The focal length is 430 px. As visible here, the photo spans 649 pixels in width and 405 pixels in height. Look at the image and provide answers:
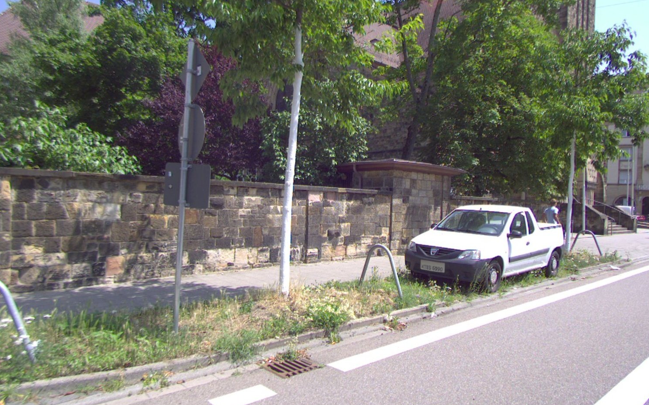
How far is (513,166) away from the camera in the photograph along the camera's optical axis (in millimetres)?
17855

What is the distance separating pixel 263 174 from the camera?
13.0 m

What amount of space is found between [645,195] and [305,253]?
7518 cm

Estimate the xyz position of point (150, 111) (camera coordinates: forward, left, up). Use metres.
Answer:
(14.42, 5.85, 2.95)

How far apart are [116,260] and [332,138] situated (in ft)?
25.1

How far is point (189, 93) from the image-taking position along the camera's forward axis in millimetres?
4452

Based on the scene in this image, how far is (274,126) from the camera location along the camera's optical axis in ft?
39.7

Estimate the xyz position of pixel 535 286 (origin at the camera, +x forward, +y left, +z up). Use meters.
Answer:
(8.50, -4.12, -1.58)

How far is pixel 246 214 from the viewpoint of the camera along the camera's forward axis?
356 inches

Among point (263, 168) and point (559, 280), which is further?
point (263, 168)

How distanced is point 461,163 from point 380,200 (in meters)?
5.15

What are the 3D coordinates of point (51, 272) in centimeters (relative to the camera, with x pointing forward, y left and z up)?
(670, 431, -106)

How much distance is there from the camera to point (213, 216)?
856 centimetres

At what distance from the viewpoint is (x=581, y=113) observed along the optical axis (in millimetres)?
11034

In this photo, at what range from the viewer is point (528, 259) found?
8679 mm

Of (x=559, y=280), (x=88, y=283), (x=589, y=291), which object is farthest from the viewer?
(x=559, y=280)

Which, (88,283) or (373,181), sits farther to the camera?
(373,181)

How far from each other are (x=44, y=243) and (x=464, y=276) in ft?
22.6

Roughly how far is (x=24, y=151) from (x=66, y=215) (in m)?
5.15

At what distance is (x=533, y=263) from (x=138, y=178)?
1098cm

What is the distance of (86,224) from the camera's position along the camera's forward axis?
702 centimetres

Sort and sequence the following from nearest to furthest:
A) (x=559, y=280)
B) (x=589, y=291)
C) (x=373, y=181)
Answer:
(x=589, y=291)
(x=559, y=280)
(x=373, y=181)
